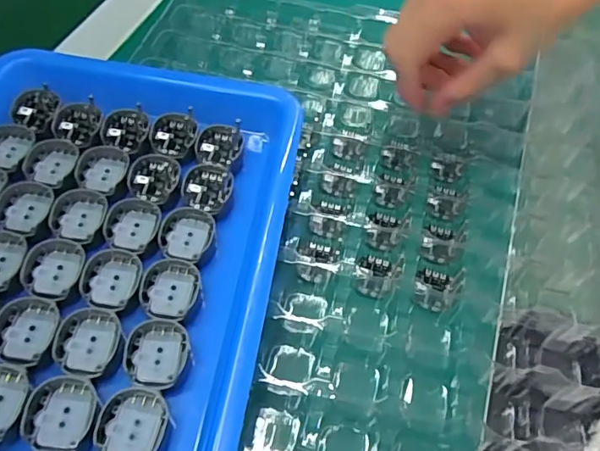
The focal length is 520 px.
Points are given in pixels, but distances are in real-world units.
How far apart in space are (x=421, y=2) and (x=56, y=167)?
0.680 ft

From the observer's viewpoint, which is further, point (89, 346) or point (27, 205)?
point (27, 205)

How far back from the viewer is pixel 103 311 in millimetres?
221

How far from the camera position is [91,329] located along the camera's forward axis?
0.713 feet

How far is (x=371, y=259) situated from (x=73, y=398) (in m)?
0.161

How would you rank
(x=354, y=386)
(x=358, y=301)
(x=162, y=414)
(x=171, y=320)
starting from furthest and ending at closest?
(x=358, y=301) → (x=354, y=386) → (x=171, y=320) → (x=162, y=414)

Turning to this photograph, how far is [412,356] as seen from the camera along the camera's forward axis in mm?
255

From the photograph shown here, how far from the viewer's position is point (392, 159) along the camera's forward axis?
0.327 meters

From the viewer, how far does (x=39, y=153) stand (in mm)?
269

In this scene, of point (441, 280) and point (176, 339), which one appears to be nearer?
point (176, 339)

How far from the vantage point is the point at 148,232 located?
248 millimetres

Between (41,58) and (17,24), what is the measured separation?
1.428 meters

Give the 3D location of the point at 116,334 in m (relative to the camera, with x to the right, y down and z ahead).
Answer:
(-0.077, 0.046, 0.216)

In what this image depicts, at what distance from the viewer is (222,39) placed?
14.91 inches

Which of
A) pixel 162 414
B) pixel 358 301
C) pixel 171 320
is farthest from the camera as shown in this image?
pixel 358 301

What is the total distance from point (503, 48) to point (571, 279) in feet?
0.420

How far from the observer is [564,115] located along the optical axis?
14.14 inches

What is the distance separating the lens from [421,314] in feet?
0.877

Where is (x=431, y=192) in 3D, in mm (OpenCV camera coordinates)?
(80, -20, 316)

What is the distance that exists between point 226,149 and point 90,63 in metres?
0.093

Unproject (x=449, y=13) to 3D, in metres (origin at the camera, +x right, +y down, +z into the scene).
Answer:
(0.074, -0.104, 0.255)

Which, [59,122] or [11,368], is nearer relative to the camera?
[11,368]

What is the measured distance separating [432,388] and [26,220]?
20.9cm
